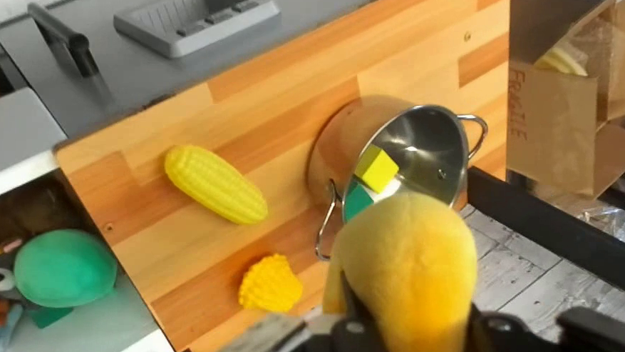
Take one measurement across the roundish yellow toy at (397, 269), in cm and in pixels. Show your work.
Actual span: about 4.8 cm
Opposite edges: (349, 223), (465, 335)
Span in the image = sqrt((465 - 349)^2 + (335 - 223)^2) = 161 px
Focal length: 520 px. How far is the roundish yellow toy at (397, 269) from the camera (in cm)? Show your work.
Distance from the camera = focal length * actual span / span in the image = 520 * 4.8 / 161 = 15.5 cm
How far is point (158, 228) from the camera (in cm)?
38.4
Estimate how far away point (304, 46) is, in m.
0.384
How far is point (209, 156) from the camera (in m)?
0.368
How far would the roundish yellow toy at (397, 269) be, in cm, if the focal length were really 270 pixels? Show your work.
Distance from the camera = focal length * actual span / span in the image = 270 * 4.8 / 161 = 8.0 cm
